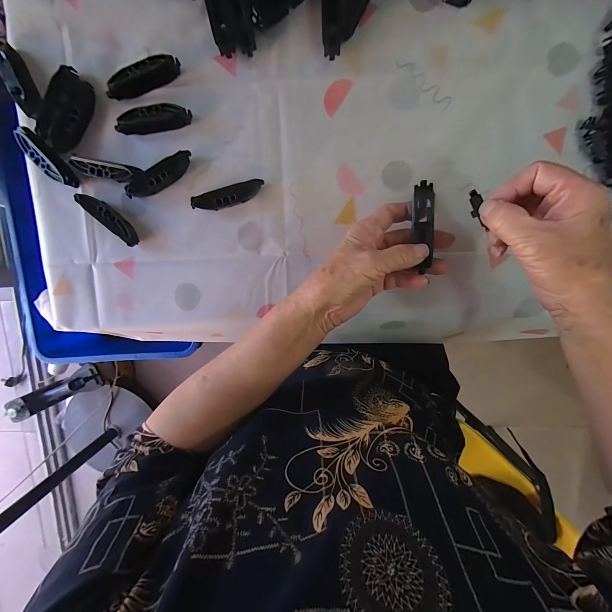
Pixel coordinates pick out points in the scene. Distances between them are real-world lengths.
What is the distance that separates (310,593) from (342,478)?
0.079 meters

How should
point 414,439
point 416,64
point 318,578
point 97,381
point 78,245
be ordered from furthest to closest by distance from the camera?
point 97,381
point 78,245
point 416,64
point 414,439
point 318,578

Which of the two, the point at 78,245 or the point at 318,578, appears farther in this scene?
the point at 78,245

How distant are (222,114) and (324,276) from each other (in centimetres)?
21.9

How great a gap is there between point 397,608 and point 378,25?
467 millimetres

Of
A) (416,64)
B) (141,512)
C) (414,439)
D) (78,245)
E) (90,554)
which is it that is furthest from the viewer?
(78,245)

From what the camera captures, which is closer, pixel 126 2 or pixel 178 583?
pixel 178 583

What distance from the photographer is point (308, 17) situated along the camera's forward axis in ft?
0.932

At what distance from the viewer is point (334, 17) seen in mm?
273

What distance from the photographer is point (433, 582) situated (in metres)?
0.161

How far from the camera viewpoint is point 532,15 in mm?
274

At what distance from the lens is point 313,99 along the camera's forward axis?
296 millimetres

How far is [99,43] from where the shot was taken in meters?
0.295

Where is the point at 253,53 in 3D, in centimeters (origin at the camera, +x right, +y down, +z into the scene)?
(-5.5, -26.3, 29.0)

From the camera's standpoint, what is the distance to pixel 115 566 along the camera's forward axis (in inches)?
6.69

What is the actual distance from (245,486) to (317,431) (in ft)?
0.260

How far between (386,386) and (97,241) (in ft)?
1.282

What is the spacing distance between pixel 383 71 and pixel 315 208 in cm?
15.3

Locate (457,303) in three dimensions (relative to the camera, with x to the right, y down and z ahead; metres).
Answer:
(0.172, -0.003, 0.316)

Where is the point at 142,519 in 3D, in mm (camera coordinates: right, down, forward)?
(-116, 152, 198)

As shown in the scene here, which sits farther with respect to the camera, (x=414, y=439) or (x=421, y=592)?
(x=414, y=439)

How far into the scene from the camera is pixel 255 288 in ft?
1.066

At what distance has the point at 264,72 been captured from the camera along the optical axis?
29.5 centimetres
